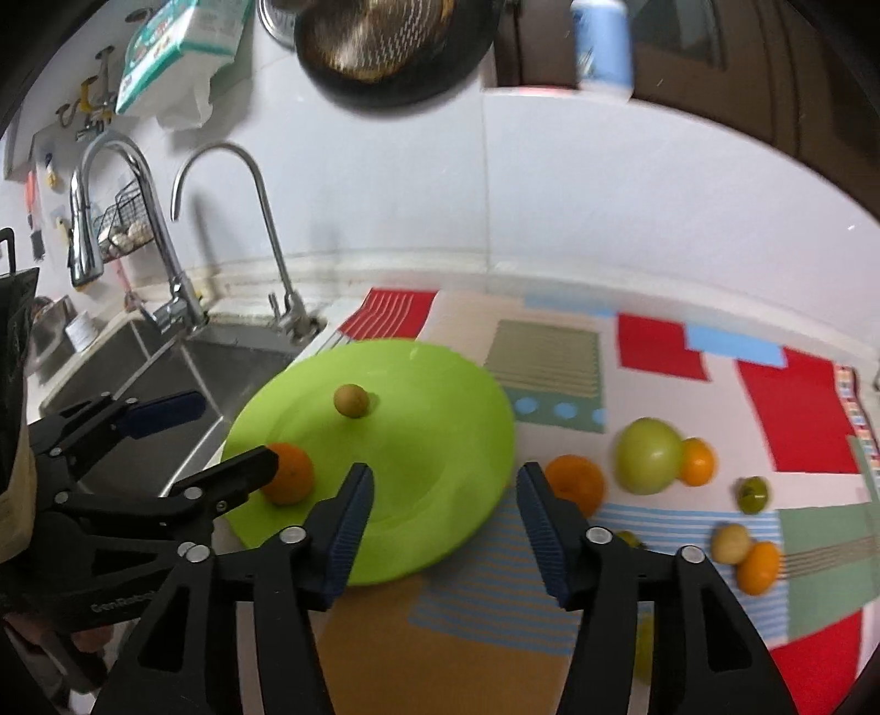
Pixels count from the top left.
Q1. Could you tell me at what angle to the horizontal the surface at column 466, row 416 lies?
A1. around 18°

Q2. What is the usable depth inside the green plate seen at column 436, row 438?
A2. around 17 mm

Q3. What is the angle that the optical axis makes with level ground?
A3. around 37°

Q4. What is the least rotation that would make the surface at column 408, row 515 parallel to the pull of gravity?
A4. around 67°

